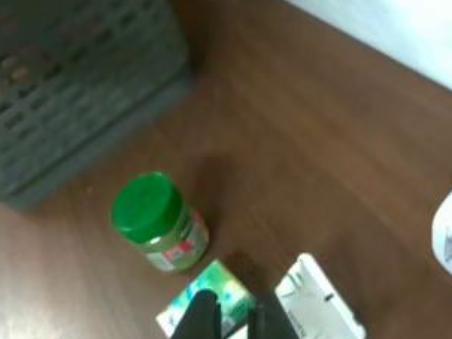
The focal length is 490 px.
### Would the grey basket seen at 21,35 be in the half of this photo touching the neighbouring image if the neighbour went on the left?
Yes

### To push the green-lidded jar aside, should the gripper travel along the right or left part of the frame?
Left

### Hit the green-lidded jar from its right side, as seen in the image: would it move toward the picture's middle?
No

